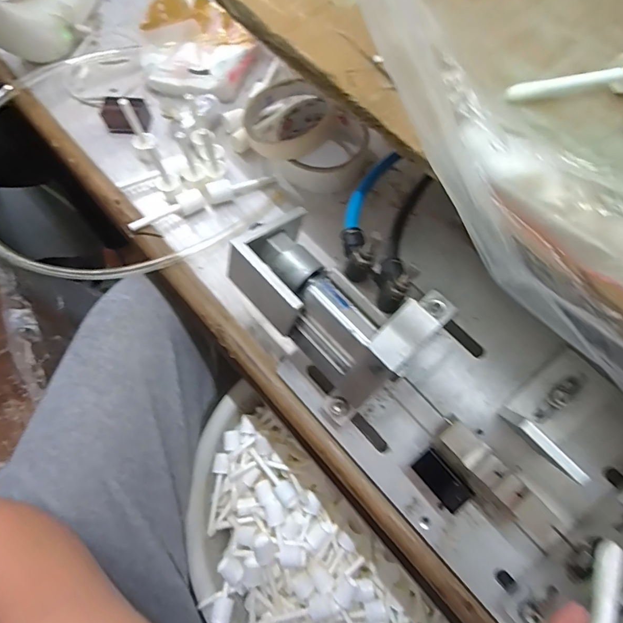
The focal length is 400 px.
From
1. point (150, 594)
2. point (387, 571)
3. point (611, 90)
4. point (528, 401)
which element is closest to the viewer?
point (611, 90)

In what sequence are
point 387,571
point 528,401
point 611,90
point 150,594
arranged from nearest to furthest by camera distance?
point 611,90 → point 528,401 → point 150,594 → point 387,571

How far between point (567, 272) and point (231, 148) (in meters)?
0.330

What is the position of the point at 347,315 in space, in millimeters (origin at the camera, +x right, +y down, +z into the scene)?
(20, 2, 225)

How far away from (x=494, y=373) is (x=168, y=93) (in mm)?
402

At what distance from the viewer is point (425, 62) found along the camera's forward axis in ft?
0.481

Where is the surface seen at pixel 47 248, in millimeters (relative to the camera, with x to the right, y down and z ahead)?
(-689, -166, 1063)

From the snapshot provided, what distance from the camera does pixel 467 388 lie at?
0.264m

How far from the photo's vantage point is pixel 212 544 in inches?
17.39

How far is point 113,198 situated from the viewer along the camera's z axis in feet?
1.174

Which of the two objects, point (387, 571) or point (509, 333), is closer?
point (509, 333)

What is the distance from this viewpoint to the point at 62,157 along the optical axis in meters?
0.375

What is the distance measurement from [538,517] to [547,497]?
39 mm

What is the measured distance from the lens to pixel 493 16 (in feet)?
0.739

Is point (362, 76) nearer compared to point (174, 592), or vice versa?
point (362, 76)

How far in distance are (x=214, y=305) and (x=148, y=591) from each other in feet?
0.876

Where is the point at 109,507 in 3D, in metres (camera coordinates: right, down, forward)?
(-0.173, 0.168, 0.357)

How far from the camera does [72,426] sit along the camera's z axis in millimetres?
363

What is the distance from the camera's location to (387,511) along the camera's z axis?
0.891 ft

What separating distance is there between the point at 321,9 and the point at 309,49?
0.038m

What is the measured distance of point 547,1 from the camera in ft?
0.781

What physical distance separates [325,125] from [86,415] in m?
0.329

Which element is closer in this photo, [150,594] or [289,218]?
[289,218]
